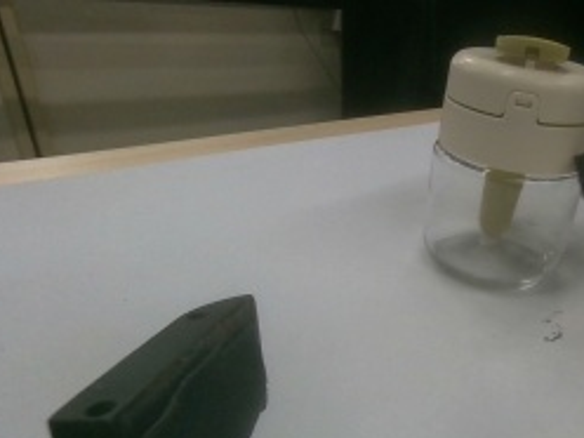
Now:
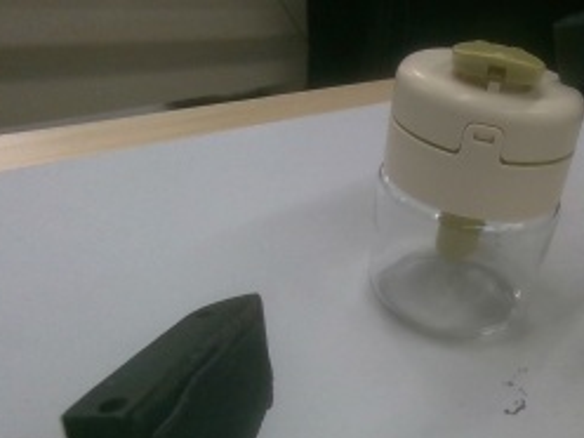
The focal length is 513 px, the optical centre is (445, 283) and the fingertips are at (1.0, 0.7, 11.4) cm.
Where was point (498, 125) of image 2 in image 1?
[535, 92]
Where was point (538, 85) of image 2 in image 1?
[564, 66]
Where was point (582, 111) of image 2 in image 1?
out of view
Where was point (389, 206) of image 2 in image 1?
[444, 172]
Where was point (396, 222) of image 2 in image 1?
[449, 187]
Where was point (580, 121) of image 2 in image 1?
out of view
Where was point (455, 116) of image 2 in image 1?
[500, 87]
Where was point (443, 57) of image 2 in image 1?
[487, 51]
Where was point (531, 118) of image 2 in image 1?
[560, 88]
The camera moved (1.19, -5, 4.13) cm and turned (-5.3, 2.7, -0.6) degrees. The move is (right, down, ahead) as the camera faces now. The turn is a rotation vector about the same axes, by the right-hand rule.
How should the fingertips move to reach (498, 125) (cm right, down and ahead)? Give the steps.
Same point in image 1: (535, 92)
Lens distortion: small
Corrected for the turn = (535, 92) rotated by (5.3, -2.7, 0.6) degrees = (516, 38)
Parallax in y = 38 - 125 = -87 px
Pixels from centre = 38 - 283 = -245 px
Depth = (focal length · move down - pixels from centre · move ahead) / parallax = (513 · (-5) - (-245) · 4.13) / (-87) = (-2565 - (-1011.85)) / (-87) = -1553.15 / (-87) = 17.9 cm
Right of the camera = (x - centre x) · depth / focal length = (498 - 445) · 17.9 / 513 = 1.8 cm
Down from the camera = (y - centre y) · depth / focal length = (125 - 283) · 17.9 / 513 = -5.5 cm
Offset = (right, down, depth) - fingertips = (1.8, -5.5, 17.9) - (1.0, 0.7, 11.4) = (0.8, -6.2, 6.5) cm
If I closed now, would that point be between the fingertips? no
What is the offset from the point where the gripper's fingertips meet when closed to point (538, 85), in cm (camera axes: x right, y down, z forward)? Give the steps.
Same point in image 1: (564, 66)
Lens distortion: small
Corrected for the turn = (564, 66) rotated by (5.3, -2.7, 0.6) degrees = (546, 11)
Parallax in y = 11 - 85 = -74 px
Pixels from centre = 11 - 283 = -272 px
Depth = (focal length · move down - pixels from centre · move ahead) / parallax = (513 · (-5) - (-272) · 4.13) / (-74) = (-2565 - (-1123.36)) / (-74) = -1441.64 / (-74) = 19.5 cm
Right of the camera = (x - centre x) · depth / focal length = (538 - 445) · 19.5 / 513 = 3.5 cm
Down from the camera = (y - centre y) · depth / focal length = (85 - 283) · 19.5 / 513 = -7.5 cm
Offset = (right, down, depth) - fingertips = (3.5, -7.5, 19.5) - (1.0, 0.7, 11.4) = (2.5, -8.2, 8.1) cm
If I closed now, would that point be between the fingertips? no
